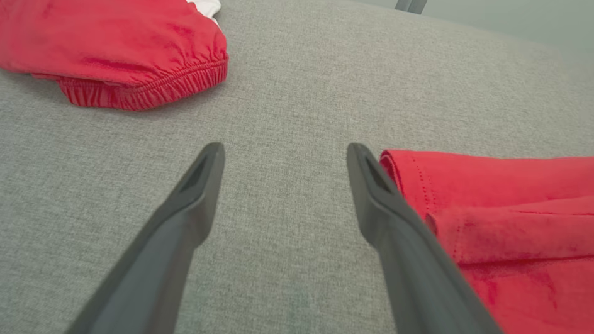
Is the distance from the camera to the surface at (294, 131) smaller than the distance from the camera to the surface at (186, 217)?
No.
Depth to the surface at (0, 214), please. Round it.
15 centimetres.
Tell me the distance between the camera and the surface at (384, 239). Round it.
8 centimetres.
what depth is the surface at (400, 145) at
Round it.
22 centimetres.
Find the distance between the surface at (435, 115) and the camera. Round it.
25 centimetres.
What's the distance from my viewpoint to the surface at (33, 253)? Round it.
14 centimetres.
